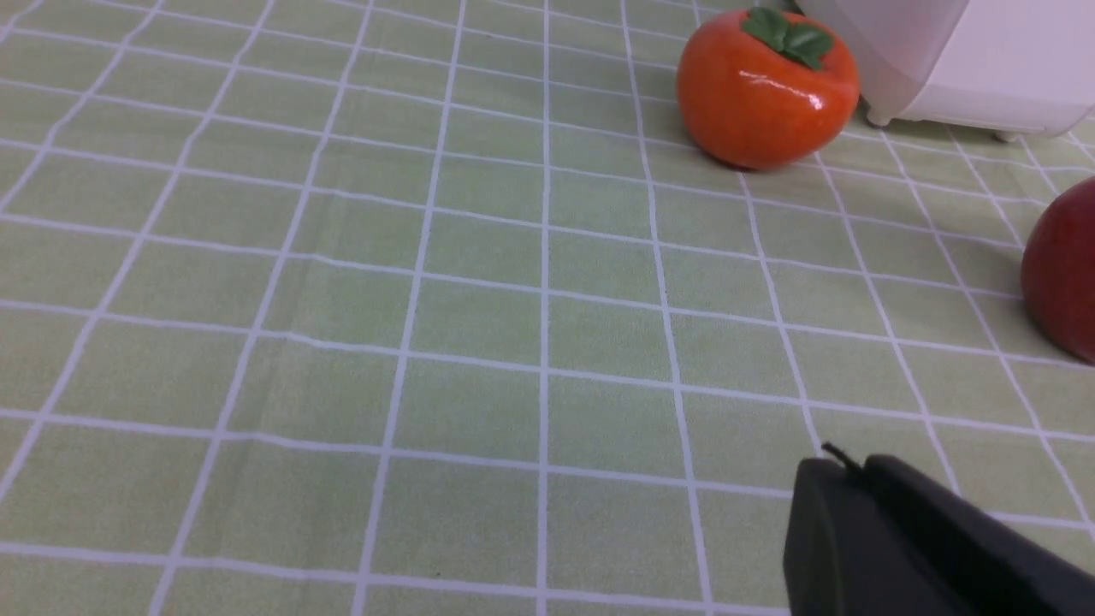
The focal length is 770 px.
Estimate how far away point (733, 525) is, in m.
0.24
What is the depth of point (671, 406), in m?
0.27
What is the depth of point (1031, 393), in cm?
31.3
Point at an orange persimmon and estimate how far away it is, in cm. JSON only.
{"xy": [766, 71], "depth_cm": 34.0}
